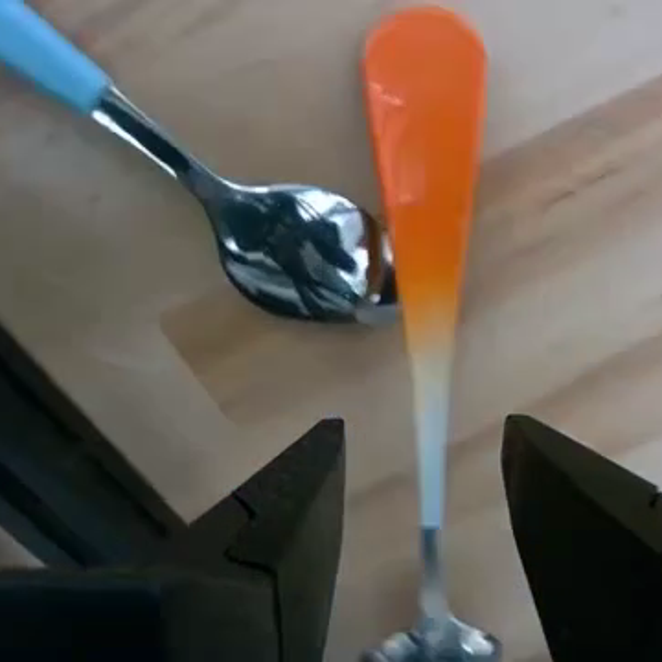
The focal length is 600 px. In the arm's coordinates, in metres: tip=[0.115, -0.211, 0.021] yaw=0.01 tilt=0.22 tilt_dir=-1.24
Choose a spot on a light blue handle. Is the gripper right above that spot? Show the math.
Light blue handle: pixel (0, 26)
Where the gripper would land: (407, 351)
Offset right in the image ~ -0.066 m
Offset up in the image ~ 0.067 m
Image right, in the arm's axes = (cos(yaw), sin(yaw)) = (cos(0.01), sin(0.01)) = (1.000, 0.010)
Image up, in the arm's axes = (-sin(yaw), cos(yaw)) = (-0.010, 1.000)
Move = offset right * image right + offset up * image up = -0.066 * (1.000, 0.010) + 0.067 * (-0.010, 1.000) = (-0.067, 0.066) m
New position = tip + move = (0.115, -0.211) + (-0.067, 0.066) = (0.048, -0.145) m
Distance to move = sqrt((-0.067)**2 + 0.066**2) = 0.094 m
Lined up (within 0.02 m)? 0.094 >= 0.02, so no
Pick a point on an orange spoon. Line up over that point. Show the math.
Orange spoon: pixel (425, 48)
Where the gripper would land: (407, 351)
Offset right in the image ~ 0.002 m
Offset up in the image ~ 0.063 m
Image right, in the arm's axes = (cos(yaw), sin(yaw)) = (cos(0.01), sin(0.01)) = (1.000, 0.010)
Image up, in the arm's axes = (-sin(yaw), cos(yaw)) = (-0.010, 1.000)
Move = offset right * image right + offset up * image up = 0.002 * (1.000, 0.010) + 0.063 * (-0.010, 1.000) = (0.001, 0.063) m
New position = tip + move = (0.115, -0.211) + (0.001, 0.063) = (0.116, -0.148) m
Distance to move = sqrt(0.001**2 + 0.063**2) = 0.063 m
Lined up before moving (within 0.02 m)? 0.063 >= 0.02, so no
